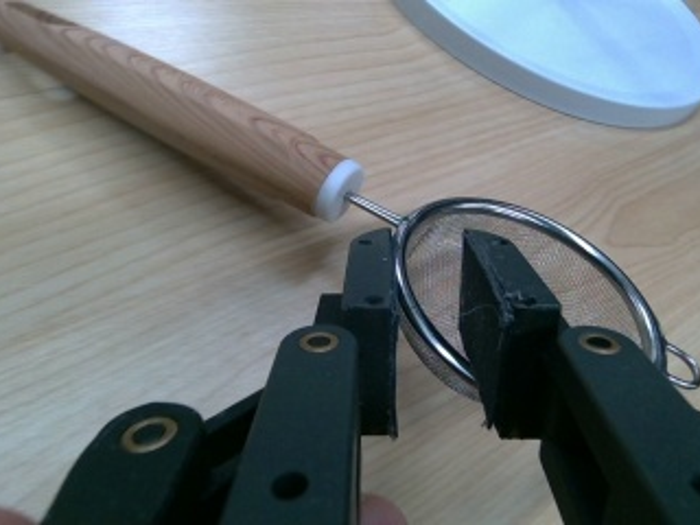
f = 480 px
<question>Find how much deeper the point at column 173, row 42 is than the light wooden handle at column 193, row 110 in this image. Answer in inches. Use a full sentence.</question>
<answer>The point at column 173, row 42 is farther from the camera than the light wooden handle at column 193, row 110 by 2.0 inches.</answer>
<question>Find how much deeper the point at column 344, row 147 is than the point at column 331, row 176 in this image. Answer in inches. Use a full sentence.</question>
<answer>The point at column 344, row 147 is farther from the camera than the point at column 331, row 176 by 1.7 inches.</answer>
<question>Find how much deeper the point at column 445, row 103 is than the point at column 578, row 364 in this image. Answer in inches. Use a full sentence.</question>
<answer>The point at column 445, row 103 is farther from the camera than the point at column 578, row 364 by 5.0 inches.</answer>
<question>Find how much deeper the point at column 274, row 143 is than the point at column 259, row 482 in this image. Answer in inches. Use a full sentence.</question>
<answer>The point at column 274, row 143 is farther from the camera than the point at column 259, row 482 by 2.8 inches.</answer>
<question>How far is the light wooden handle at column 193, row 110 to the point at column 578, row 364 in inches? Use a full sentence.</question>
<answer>The straight-line distance between the light wooden handle at column 193, row 110 and the point at column 578, row 364 is 4.2 inches.</answer>
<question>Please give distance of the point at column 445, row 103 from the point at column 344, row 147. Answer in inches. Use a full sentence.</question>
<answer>The point at column 344, row 147 lies at a distance from the point at column 445, row 103 of about 2.2 inches.</answer>
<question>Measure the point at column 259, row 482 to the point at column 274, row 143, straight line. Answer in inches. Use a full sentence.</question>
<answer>Measured point to point, the point at column 259, row 482 and the point at column 274, row 143 are 3.5 inches apart.</answer>
